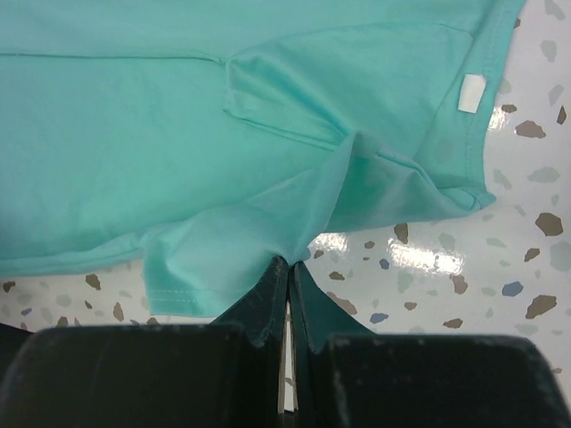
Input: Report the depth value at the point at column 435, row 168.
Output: 27.6 cm.
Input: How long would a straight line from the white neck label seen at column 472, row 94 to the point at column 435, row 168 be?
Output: 5.9 cm.
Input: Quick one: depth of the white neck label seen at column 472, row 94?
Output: 26.2 cm.
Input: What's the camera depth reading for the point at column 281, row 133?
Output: 29.3 cm.
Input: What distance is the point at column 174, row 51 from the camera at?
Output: 30.2 cm.
